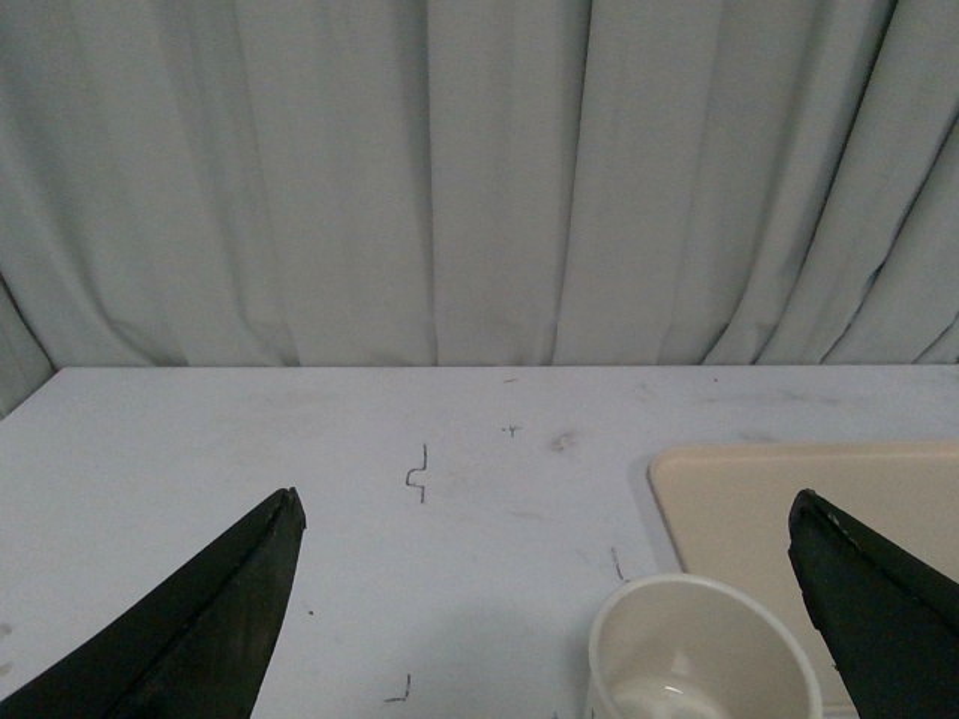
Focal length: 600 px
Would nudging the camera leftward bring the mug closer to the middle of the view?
no
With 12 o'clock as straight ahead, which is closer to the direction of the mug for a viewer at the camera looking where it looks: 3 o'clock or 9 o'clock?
3 o'clock
